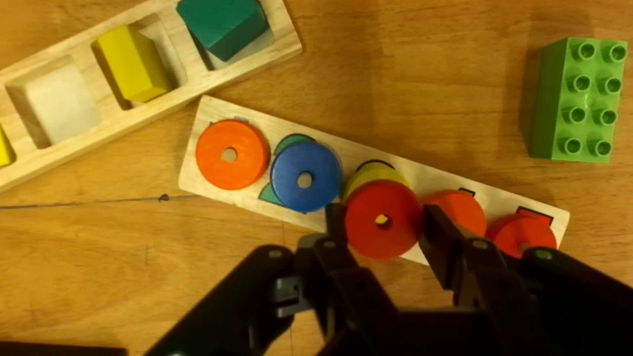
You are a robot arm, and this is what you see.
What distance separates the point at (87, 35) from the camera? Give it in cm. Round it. It's about 19 cm away.
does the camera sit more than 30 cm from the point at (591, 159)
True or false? False
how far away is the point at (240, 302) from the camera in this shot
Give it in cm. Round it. Somewhere near 10 cm.
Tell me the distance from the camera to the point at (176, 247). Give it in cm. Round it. About 21 cm from the camera.
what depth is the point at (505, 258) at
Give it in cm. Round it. I'd estimate 13 cm.
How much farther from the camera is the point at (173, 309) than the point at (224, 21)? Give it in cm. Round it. 5 cm behind.
